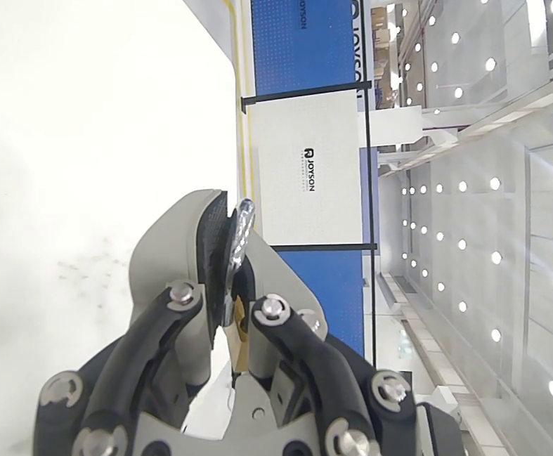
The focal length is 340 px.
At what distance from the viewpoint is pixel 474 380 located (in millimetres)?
5487

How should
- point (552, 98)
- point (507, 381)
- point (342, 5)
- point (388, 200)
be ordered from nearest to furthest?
1. point (342, 5)
2. point (552, 98)
3. point (507, 381)
4. point (388, 200)

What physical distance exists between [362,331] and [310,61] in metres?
2.291

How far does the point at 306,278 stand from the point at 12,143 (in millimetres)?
2852

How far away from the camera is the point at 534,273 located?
4538mm

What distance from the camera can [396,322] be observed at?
6107mm

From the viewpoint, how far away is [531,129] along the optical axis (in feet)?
14.541

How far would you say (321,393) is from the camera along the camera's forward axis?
7.1 centimetres

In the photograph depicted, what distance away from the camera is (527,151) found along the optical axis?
4525mm

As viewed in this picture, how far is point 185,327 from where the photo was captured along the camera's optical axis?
8.6 centimetres

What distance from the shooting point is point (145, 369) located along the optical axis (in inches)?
2.90

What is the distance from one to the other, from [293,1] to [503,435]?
5.873 metres

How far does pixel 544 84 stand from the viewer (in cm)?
392.4

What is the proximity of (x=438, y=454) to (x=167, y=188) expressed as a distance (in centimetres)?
33.9

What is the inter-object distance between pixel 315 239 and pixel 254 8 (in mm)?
2050

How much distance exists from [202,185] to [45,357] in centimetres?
32.3

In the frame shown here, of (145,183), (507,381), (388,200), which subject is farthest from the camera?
(388,200)

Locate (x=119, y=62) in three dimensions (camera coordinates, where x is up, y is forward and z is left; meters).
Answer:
(0.154, 0.292, 0.145)

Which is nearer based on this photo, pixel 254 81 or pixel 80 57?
pixel 80 57

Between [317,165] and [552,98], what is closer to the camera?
[317,165]

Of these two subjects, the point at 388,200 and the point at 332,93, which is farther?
the point at 388,200

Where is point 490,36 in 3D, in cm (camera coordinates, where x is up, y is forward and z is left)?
(250.6, 452.2, -279.7)

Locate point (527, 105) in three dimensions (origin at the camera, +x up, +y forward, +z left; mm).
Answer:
(1401, 4006, -2861)
